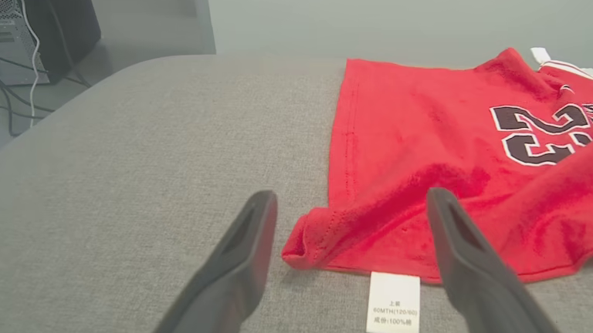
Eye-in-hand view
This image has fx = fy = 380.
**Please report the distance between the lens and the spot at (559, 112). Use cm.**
30.6

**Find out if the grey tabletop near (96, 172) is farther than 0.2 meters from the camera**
Yes

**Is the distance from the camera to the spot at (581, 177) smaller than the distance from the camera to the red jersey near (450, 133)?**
Yes

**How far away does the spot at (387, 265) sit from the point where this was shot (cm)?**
20.5

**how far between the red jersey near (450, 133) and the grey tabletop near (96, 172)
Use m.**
0.270

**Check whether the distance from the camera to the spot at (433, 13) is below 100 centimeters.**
Yes

